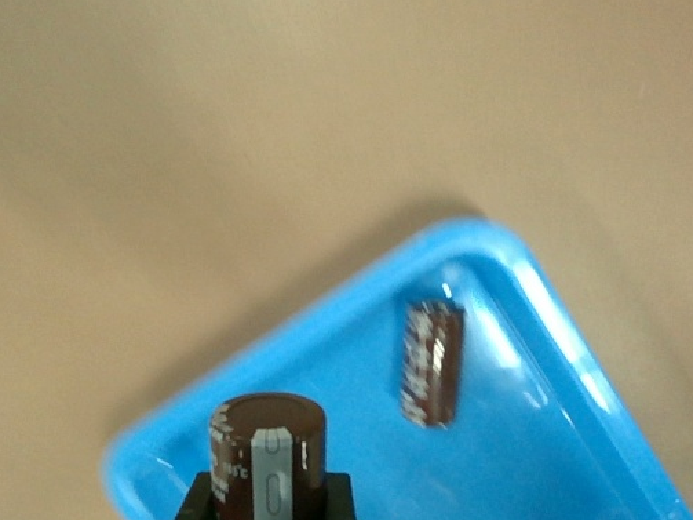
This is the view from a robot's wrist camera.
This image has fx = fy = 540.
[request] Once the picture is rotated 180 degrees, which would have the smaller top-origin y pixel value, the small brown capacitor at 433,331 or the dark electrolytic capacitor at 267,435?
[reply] the dark electrolytic capacitor
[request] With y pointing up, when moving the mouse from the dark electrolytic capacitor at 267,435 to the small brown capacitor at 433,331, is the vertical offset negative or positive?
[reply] positive
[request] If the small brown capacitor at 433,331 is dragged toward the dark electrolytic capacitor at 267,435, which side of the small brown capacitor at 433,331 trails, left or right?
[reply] right
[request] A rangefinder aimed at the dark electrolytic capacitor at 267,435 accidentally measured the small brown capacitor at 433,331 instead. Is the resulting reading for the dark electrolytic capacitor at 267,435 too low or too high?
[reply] too high
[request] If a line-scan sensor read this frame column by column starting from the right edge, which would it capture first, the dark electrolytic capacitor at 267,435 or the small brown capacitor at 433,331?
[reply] the small brown capacitor
